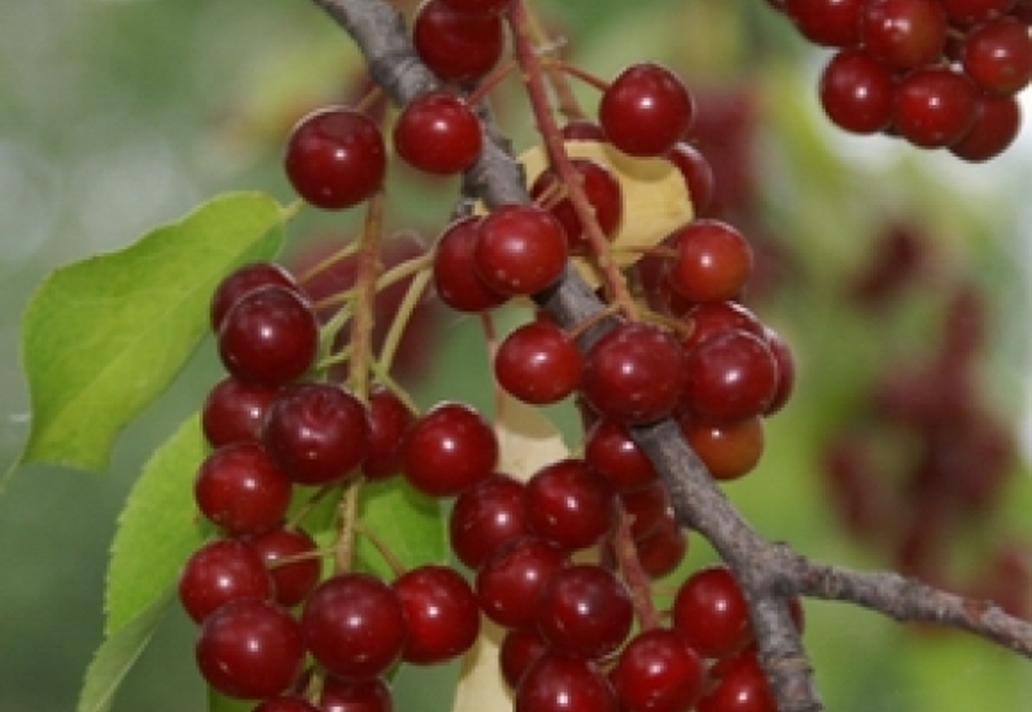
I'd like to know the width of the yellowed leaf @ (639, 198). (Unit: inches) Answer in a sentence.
I'd put it at 0.6 in.
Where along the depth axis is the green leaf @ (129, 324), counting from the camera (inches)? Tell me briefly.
Looks like 11.9 in.
